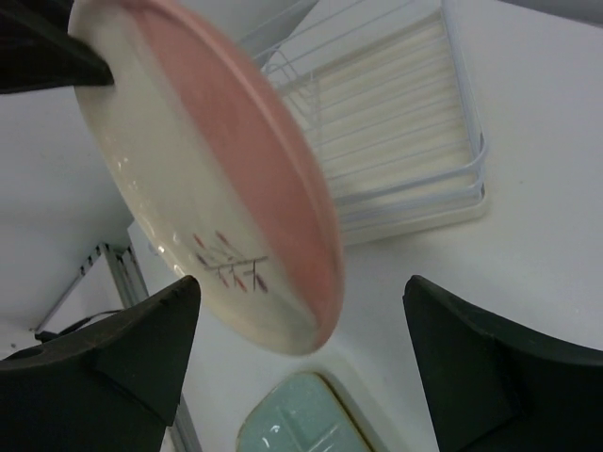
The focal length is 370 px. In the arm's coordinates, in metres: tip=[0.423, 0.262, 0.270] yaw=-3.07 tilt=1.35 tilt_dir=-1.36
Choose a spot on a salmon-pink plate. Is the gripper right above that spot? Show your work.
Salmon-pink plate: at (217, 173)
Spot straight below the gripper: (304, 288)
Offset right in the picture ≈ -0.027 m
Offset up in the picture ≈ 0.050 m
Picture right, in the arm's axes = (cos(yaw), sin(yaw)) = (cos(-3.07), sin(-3.07)) = (-0.997, -0.072)
Picture up, in the arm's axes = (-sin(yaw), cos(yaw)) = (0.072, -0.997)
Move = offset right * picture right + offset up * picture up = -0.027 * (-0.997, -0.072) + 0.050 * (0.072, -0.997) = (0.031, -0.048) m
Goal = tip + move = (0.423, 0.262) + (0.031, -0.048) = (0.454, 0.214) m
Distance to move = sqrt(0.031^2 + (-0.048)^2) = 0.057 m
Lined up (within 0.02 m)? 0.057 >= 0.02, so no
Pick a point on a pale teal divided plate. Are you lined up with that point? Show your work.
Pale teal divided plate: at (300, 418)
Spot straight below the gripper: (304, 288)
Offset right in the picture ≈ -0.159 m
Offset up in the picture ≈ -0.051 m
Picture right, in the arm's axes = (cos(yaw), sin(yaw)) = (cos(-3.07), sin(-3.07)) = (-0.997, -0.072)
Picture up, in the arm's axes = (-sin(yaw), cos(yaw)) = (0.072, -0.997)
Move = offset right * picture right + offset up * picture up = -0.159 * (-0.997, -0.072) + (-0.051) * (0.072, -0.997) = (0.155, 0.062) m
Goal = tip + move = (0.423, 0.262) + (0.155, 0.062) = (0.578, 0.324) m
Distance to move = sqrt(0.155^2 + 0.062^2) = 0.167 m
Lined up (within 0.02 m)? 0.167 >= 0.02, so no
